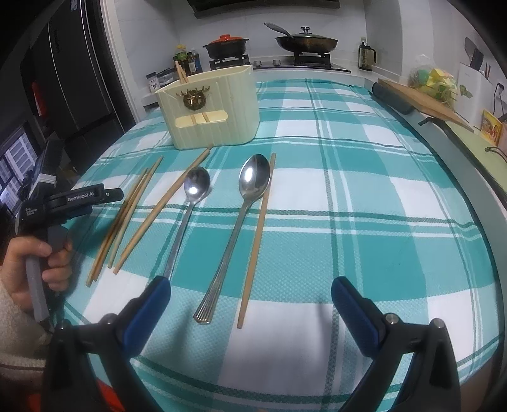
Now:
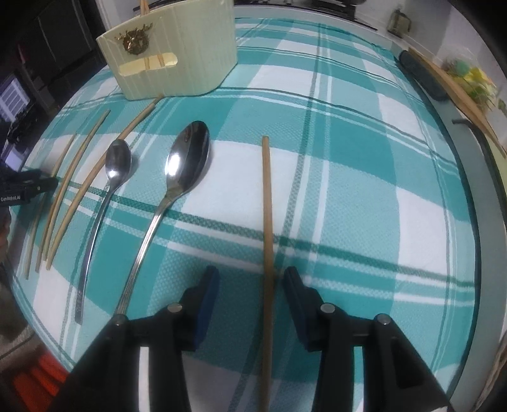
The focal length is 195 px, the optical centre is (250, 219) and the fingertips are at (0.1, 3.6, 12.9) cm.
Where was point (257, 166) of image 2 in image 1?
[301, 179]
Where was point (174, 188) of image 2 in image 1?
[252, 193]
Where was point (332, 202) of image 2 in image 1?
[353, 191]
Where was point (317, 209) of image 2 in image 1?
[345, 195]
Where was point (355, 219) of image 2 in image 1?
[369, 197]
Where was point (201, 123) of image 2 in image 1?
[260, 155]
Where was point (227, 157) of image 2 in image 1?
[280, 176]
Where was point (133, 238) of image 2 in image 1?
[223, 230]
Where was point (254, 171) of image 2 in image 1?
[301, 182]
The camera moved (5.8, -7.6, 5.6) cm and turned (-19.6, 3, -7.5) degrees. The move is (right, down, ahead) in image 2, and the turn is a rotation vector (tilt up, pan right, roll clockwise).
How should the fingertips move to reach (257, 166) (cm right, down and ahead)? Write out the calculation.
Same point in image 1: (301, 179)
Lens distortion: small
Without the rotation = (301, 179) rotated by (19.6, -3, 7.5) degrees = (306, 110)
Parallax in y = 110 - 166 = -56 px
Pixels from centre = 110 - 219 = -109 px
Depth = (focal length * move down - pixels from centre * move ahead) / parallax = (195 * (-7.6) - (-109) * 5.6) / (-56) = (-1482 - (-610.4)) / (-56) = -871.6 / (-56) = 15.6 cm
Right of the camera = (x - centre x) * depth / focal length = (257 - 250) * 15.6 / 195 = 0.6 cm
Down from the camera = (y - centre y) * depth / focal length = (166 - 219) * 15.6 / 195 = -4.2 cm
Offset = (right, down, depth) - fingertips = (0.6, -4.2, 15.6) - (0.1, 3.6, 12.9) = (0.5, -7.8, 2.7) cm
If I closed now, would that point be between the fingertips? no
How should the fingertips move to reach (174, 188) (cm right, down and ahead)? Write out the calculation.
Same point in image 1: (252, 193)
Lens distortion: small
Without the rotation = (252, 193) rotated by (19.6, -3, 7.5) degrees = (250, 119)
Parallax in x = 250 - 174 = 76 px
Pixels from centre = 250 - 250 = 0 px
Depth = (focal length * move right - pixels from centre * move ahead) / parallax = (195 * 5.8 - 0 * 5.6) / 76 = (1131 - 0) / 76 = 1131 / 76 = 14.9 cm
Right of the camera ≈ -6.2 cm
Down from the camera ≈ -2.5 cm
Offset = (right, down, depth) - fingertips = (-6.2, -2.5, 14.9) - (0.1, 3.6, 12.9) = (-6.3, -6.1, 2.0) cm
If I closed now, would that point be between the fingertips? no
